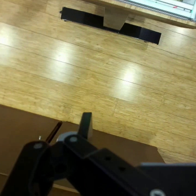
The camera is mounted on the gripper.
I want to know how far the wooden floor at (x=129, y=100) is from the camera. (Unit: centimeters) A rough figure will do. 149 cm
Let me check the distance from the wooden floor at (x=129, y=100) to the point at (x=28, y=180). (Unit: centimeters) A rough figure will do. 143 cm
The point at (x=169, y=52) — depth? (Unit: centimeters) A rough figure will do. 143 cm
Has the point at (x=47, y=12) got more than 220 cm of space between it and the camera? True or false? False
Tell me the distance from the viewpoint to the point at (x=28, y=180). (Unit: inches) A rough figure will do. 3 in
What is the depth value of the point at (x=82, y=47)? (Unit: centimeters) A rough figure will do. 143 cm
